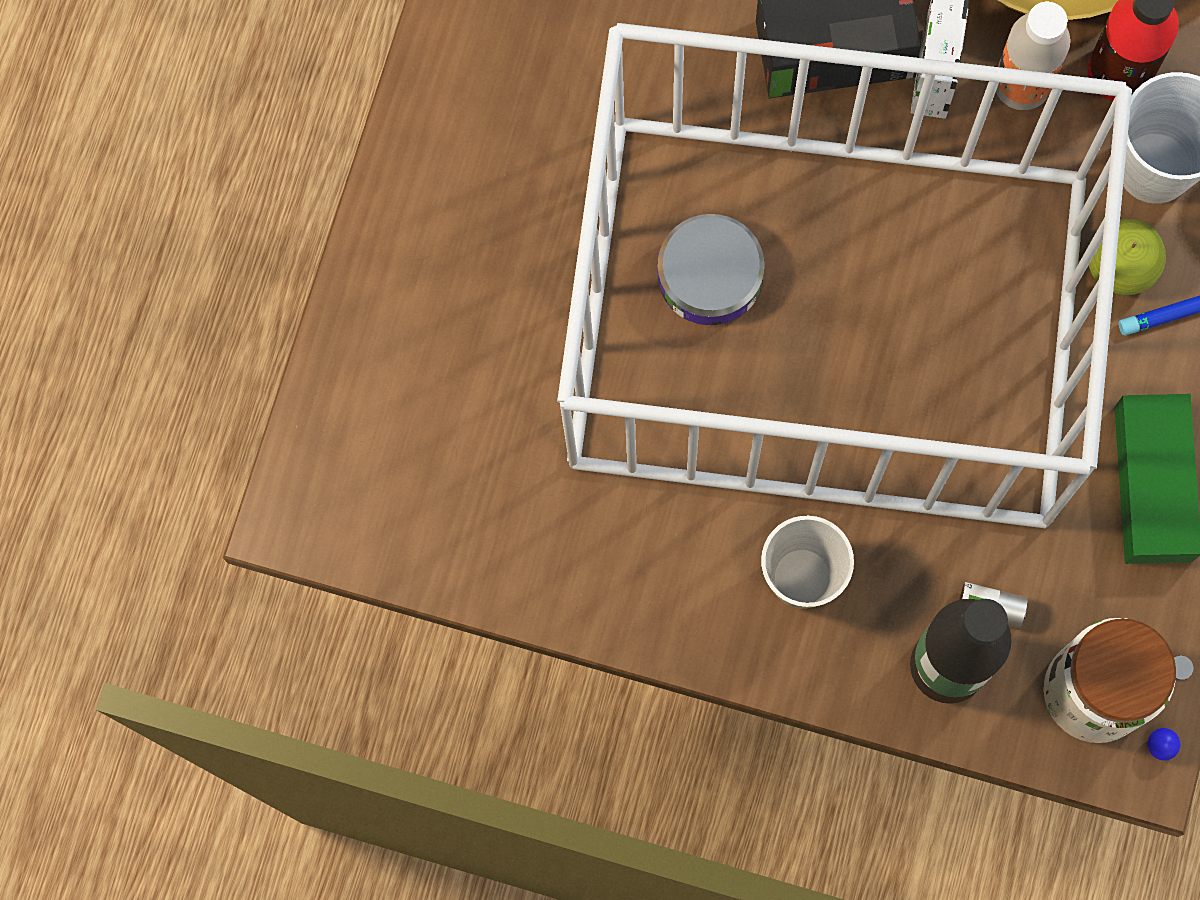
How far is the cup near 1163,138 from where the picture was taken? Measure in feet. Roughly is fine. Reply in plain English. Maybe 7 feet.
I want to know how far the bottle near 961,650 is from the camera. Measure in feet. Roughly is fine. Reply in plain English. The camera is 6 feet from the bottle near 961,650.
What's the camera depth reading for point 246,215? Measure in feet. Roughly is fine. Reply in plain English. Its depth is about 10 feet.
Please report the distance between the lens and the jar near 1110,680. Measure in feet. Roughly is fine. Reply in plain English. Looks like 6 feet.
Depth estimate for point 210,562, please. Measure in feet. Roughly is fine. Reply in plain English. Around 10 feet.
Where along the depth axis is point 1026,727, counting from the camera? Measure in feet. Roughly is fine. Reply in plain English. Depth: 7 feet.
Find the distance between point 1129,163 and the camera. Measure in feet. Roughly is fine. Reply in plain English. The camera is 7 feet from point 1129,163.
